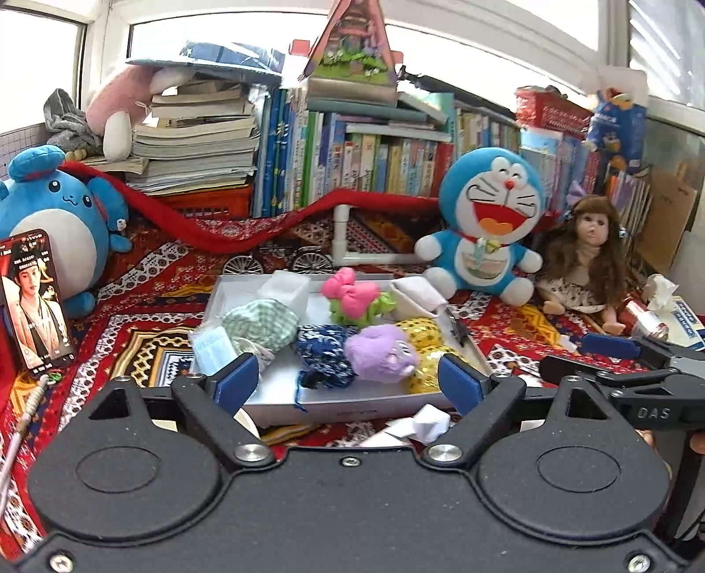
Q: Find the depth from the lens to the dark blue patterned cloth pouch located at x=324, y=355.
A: 31.9 cm
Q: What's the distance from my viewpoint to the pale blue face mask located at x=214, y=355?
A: 28.4 cm
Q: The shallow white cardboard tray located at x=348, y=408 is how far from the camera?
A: 27.1 cm
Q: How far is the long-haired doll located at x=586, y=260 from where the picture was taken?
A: 49.2 cm
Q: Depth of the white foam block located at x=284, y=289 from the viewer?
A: 37.8 cm
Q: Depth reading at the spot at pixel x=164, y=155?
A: 40.3 cm
